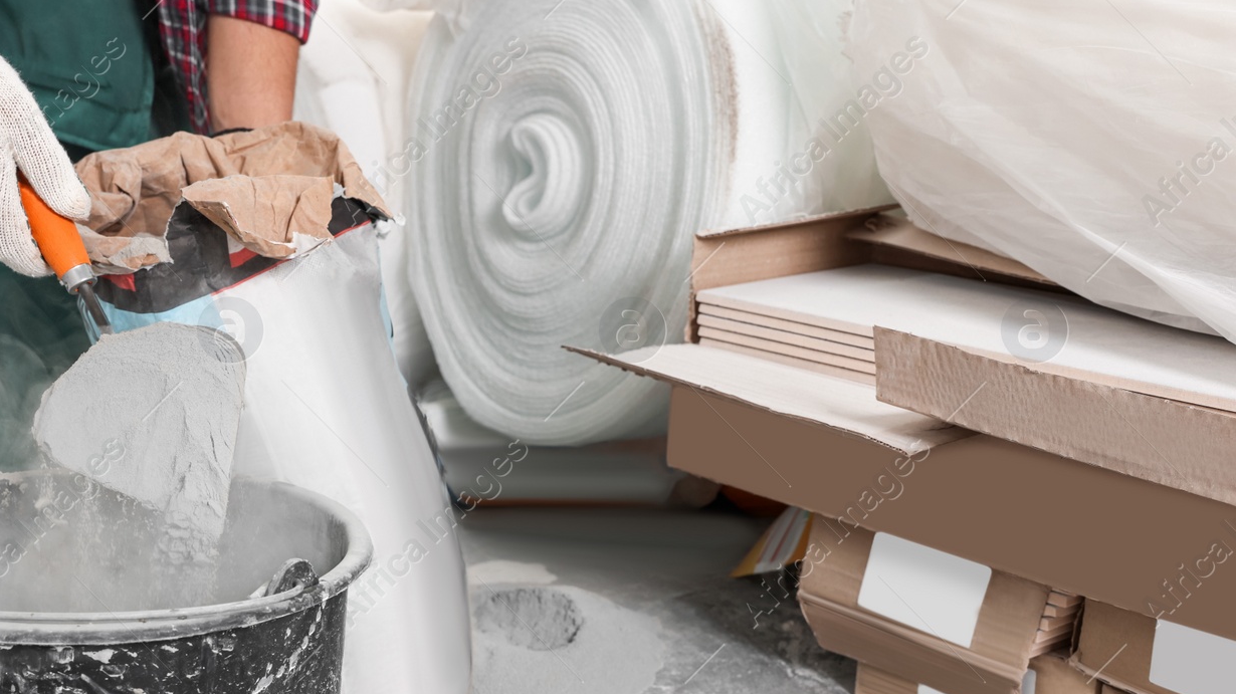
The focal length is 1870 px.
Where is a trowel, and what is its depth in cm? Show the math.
Location: (145, 408)
Opposite edges: (22, 180), (209, 577)
Size in pixels = √((209 - 22)² + (577 - 180)²) = 439 px
Actual size ≈ 28.7 cm
Distance from the camera = focal length × actual size / size in pixels = 1870 × 28.7 / 439 = 122.3 cm
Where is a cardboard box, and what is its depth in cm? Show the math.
Location: (842, 252)
Opposite edges: (694, 255), (1051, 280)
Size in pixels = √((1051 - 694)² + (280 - 255)²) = 358 px
Actual size ≈ 31.5 cm
Distance from the camera = focal length × actual size / size in pixels = 1870 × 31.5 / 358 = 164.5 cm
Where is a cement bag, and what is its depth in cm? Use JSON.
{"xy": [302, 374], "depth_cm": 142.0}
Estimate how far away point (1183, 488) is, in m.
1.259
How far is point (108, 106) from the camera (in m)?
1.566
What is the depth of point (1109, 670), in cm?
138.0
